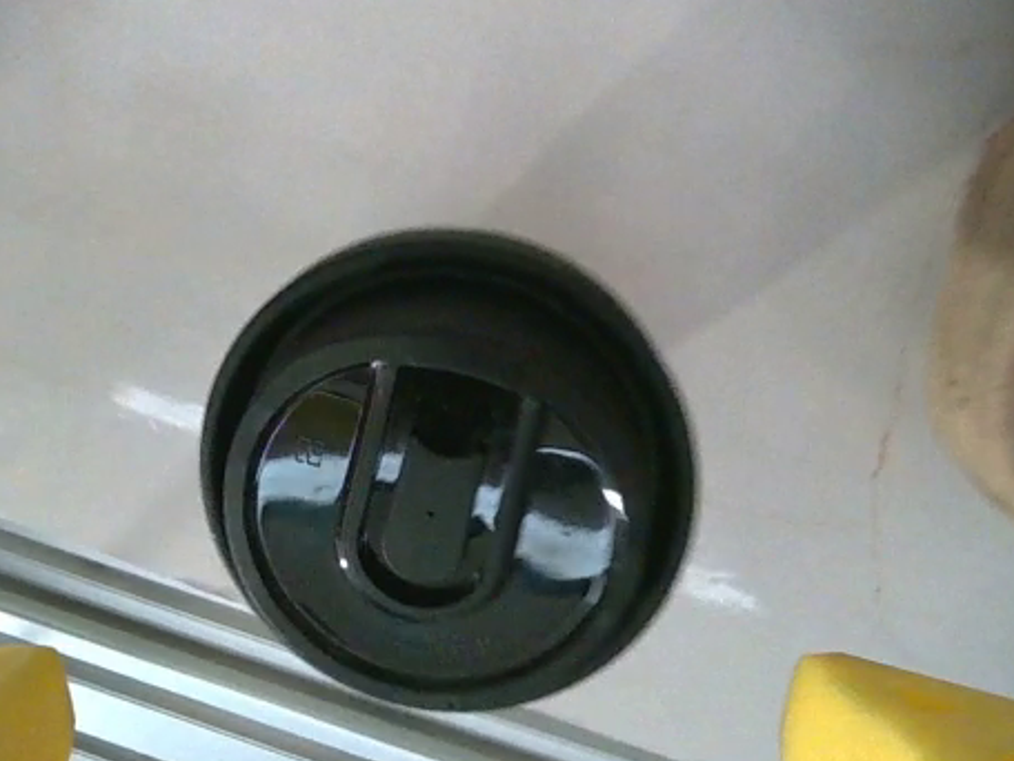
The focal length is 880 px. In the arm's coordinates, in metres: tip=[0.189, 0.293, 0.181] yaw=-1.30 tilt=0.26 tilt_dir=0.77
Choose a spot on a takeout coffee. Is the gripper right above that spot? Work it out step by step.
Takeout coffee: at (448, 466)
Where the gripper would land: (465, 519)
Offset right in the image ≈ -0.003 m
Offset up in the image ≈ 0.009 m
Image right, in the arm's axes = (cos(yaw), sin(yaw)) = (cos(-1.30), sin(-1.30)) = (0.267, -0.964)
Image up, in the arm's axes = (-sin(yaw), cos(yaw)) = (0.964, 0.267)
Move = offset right × image right + offset up × image up = -0.003 × (0.267, -0.964) + 0.009 × (0.964, 0.267) = (0.008, 0.005) m
Goal = tip + move = (0.189, 0.293) + (0.008, 0.005) = (0.197, 0.298) m
Distance to move = √(0.008² + 0.005²) = 0.009 m
Lined up (within 0.02 m)? 0.009 < 0.02, so yes
